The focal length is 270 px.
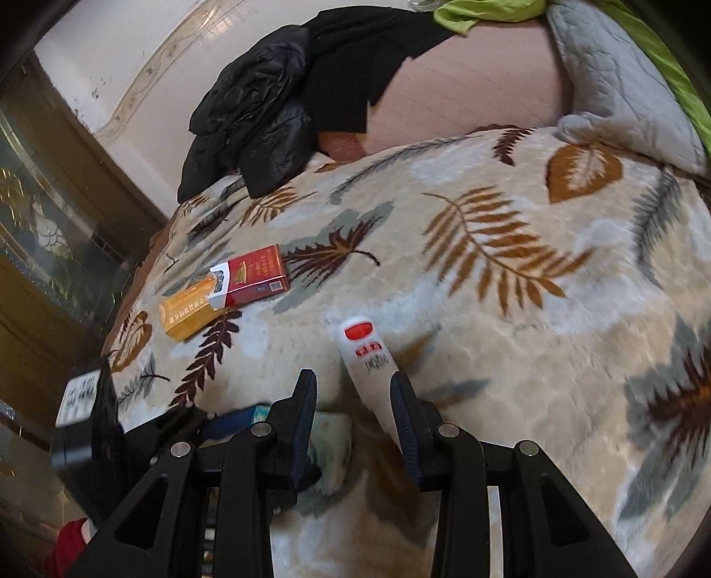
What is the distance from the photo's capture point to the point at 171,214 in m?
0.968

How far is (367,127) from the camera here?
1.287 feet

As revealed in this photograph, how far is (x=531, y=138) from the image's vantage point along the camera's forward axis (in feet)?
0.868

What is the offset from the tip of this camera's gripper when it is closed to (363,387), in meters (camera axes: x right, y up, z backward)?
(0.007, -0.012, -0.033)

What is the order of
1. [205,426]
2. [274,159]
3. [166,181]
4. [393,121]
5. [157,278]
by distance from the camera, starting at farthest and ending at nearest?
[166,181], [157,278], [274,159], [393,121], [205,426]

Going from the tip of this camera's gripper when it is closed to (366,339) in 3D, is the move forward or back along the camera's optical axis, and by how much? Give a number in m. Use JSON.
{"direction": "forward", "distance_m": 0.043}

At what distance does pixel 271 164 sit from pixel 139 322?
1.245 feet

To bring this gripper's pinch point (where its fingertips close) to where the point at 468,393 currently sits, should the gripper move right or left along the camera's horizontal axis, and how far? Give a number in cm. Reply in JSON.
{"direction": "right", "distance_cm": 7.1}

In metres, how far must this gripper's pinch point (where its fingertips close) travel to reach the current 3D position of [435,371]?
0.065

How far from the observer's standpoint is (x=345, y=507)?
139 mm

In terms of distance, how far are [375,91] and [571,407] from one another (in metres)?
0.480

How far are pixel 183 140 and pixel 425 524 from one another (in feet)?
3.754

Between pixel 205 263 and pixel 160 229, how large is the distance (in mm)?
832

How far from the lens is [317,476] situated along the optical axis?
5.79 inches

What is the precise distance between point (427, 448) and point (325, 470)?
0.342 ft

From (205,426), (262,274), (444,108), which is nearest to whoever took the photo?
(205,426)

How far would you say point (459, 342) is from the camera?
16.9 cm

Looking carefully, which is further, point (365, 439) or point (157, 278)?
point (157, 278)

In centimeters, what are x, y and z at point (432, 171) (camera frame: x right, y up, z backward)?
(10.0, 16.7, -29.6)

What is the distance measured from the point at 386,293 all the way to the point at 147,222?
1163 mm

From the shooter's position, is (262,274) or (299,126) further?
(299,126)

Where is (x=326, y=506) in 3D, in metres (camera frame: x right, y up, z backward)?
(-0.016, -0.130, -0.143)

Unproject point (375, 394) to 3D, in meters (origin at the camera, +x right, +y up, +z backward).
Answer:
(0.015, -0.052, -0.157)

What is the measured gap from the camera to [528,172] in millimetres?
229

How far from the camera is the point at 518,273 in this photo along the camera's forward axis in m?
0.177

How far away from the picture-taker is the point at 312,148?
43.7 centimetres

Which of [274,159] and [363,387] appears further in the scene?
[274,159]
